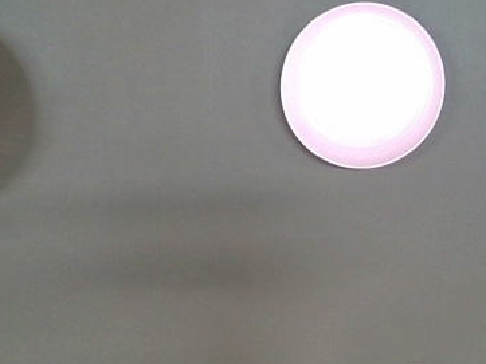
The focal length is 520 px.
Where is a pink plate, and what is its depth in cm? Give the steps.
Position in the image: (363, 79)
Opposite edges: (362, 3), (362, 168)
Size in the image = 168 - 3 = 165 px
Actual size ≈ 19.7 cm
Distance from the camera = focal length · actual size / size in the image = 520 · 19.7 / 165 = 62.1 cm
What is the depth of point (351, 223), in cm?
67.9
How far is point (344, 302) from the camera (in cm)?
69.8
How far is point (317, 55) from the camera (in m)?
0.634
